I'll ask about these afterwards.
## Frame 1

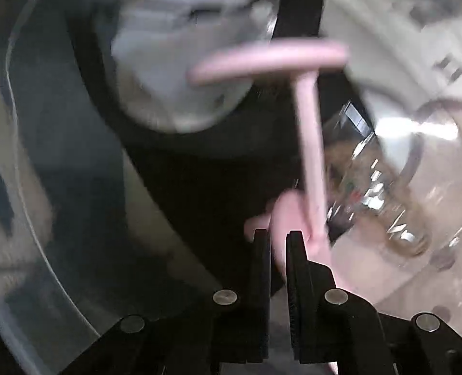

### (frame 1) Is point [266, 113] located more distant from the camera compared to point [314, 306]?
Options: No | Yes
Yes

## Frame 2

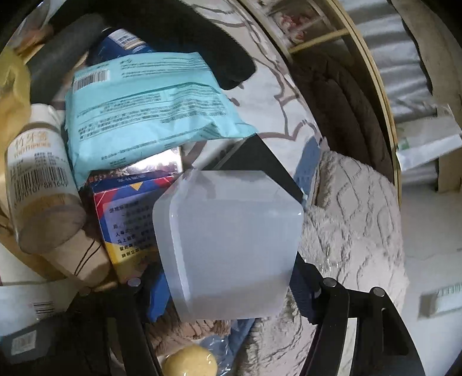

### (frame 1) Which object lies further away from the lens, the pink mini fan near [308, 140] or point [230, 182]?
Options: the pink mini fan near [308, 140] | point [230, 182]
point [230, 182]

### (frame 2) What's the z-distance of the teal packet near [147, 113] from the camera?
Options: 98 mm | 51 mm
98 mm

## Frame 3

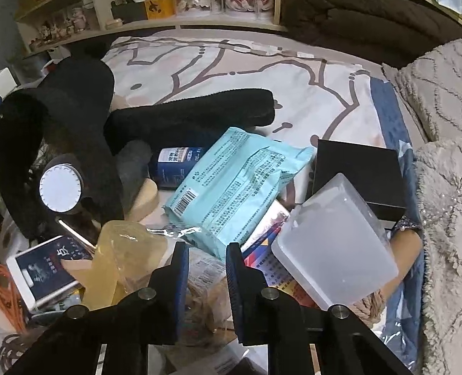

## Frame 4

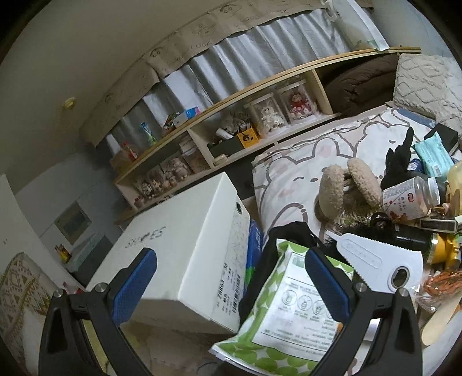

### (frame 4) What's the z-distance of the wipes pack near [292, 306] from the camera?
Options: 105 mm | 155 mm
155 mm

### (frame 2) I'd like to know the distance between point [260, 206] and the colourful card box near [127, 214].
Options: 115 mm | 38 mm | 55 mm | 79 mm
79 mm

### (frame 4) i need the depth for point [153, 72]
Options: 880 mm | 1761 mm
880 mm

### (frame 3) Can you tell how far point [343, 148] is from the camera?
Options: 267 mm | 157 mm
267 mm

